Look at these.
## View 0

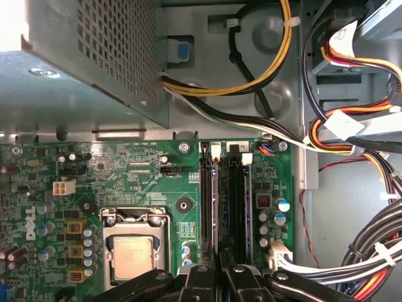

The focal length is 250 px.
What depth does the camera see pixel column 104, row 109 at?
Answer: 109 mm.
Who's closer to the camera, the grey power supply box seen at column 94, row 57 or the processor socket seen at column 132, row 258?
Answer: The grey power supply box.
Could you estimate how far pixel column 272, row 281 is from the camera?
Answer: 96 mm.
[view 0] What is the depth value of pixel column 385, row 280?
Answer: 130 mm.
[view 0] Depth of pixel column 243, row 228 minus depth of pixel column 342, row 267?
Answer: 31 mm.
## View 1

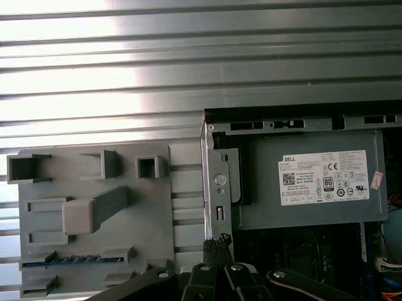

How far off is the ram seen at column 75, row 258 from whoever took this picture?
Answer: 342 mm.
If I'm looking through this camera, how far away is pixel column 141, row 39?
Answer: 371 mm.
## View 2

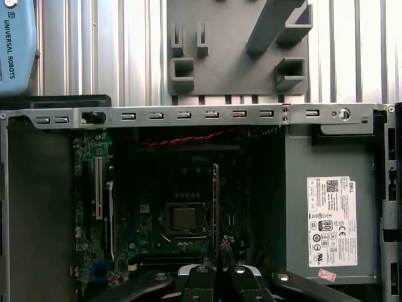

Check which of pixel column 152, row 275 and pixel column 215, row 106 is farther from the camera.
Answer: Pixel column 215, row 106.
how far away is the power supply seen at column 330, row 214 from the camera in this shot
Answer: 214 mm.
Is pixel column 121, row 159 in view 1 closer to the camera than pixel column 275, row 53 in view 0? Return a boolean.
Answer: False
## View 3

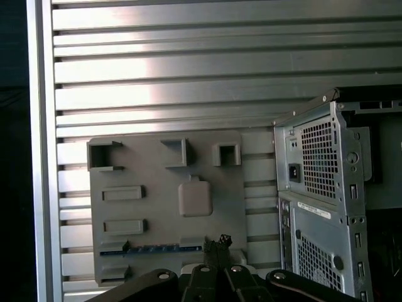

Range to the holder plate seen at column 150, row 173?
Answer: 354 mm.
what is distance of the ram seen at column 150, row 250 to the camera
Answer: 338 mm.
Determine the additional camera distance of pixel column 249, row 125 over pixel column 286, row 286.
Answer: 263 mm.
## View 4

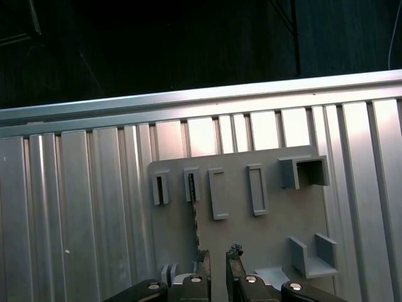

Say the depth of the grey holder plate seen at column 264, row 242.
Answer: 297 mm.
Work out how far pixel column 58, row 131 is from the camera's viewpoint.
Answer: 311 mm.
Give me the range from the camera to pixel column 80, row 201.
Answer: 304 mm.
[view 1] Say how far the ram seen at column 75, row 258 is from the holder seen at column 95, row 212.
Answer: 169 mm.
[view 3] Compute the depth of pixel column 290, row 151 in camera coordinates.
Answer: 337 mm.
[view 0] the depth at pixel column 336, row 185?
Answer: 195 mm.
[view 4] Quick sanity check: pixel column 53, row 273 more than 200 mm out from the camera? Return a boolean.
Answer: True
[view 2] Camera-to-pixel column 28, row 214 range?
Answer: 264 mm.
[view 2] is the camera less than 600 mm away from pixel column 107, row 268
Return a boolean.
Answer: True
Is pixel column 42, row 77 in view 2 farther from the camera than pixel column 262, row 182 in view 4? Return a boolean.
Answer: True
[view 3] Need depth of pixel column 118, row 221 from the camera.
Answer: 342 mm.
